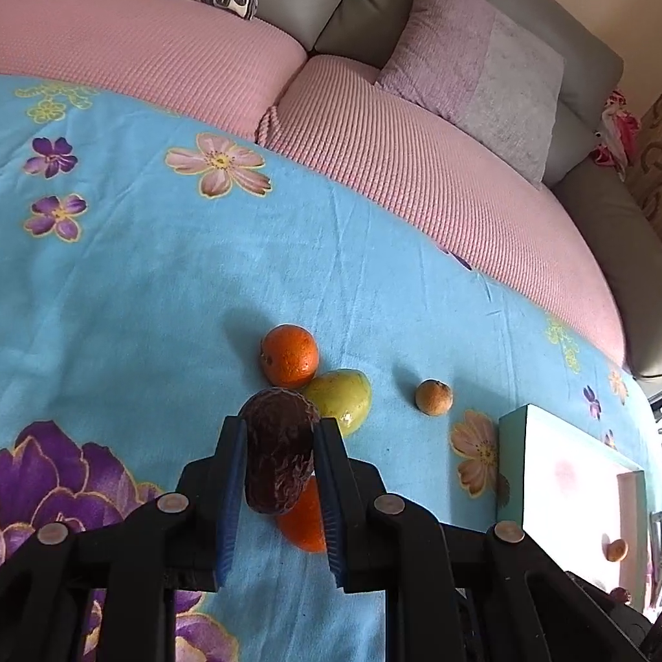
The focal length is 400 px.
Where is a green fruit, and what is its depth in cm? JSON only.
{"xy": [342, 394], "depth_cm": 20.1}
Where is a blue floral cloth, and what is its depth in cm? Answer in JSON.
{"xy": [26, 315], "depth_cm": 18.1}
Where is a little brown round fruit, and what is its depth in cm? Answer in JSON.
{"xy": [431, 394], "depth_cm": 24.6}
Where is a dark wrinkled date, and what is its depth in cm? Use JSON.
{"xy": [281, 420], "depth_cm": 12.7}
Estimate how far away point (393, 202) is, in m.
0.416
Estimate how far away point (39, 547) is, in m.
0.058
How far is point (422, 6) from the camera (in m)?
0.556
